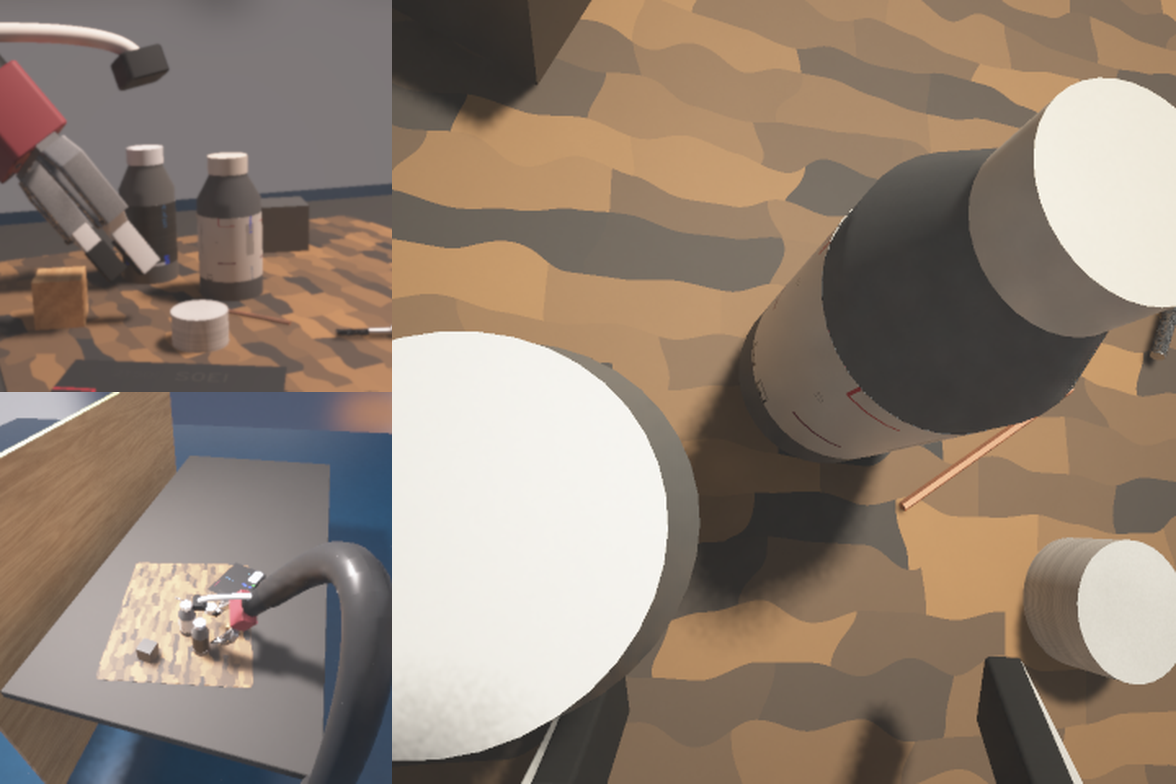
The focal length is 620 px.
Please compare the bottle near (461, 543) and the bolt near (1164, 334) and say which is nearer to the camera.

bottle

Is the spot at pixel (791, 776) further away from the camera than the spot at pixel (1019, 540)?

No

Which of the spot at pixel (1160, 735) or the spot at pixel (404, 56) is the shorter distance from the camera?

spot at pixel (404, 56)

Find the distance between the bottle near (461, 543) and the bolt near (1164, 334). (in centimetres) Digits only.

22.6

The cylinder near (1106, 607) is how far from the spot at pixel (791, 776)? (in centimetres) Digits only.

9.2

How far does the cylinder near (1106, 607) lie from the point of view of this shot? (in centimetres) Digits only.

16.4

